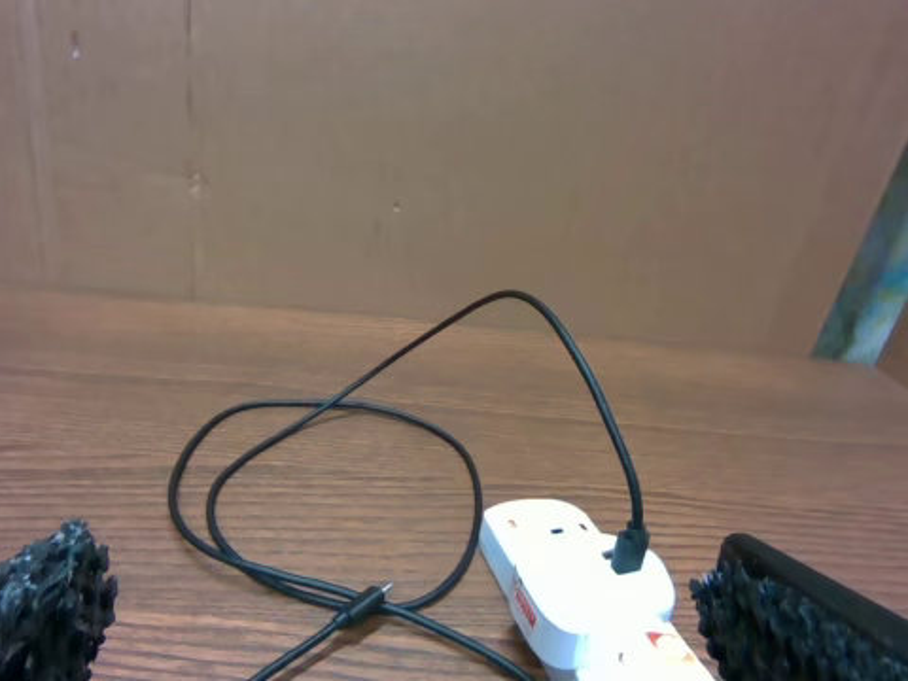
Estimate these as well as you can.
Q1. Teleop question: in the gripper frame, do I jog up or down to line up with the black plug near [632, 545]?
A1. down

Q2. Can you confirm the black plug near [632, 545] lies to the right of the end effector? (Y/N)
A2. Y.

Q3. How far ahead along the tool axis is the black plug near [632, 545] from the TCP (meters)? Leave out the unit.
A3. 0.134

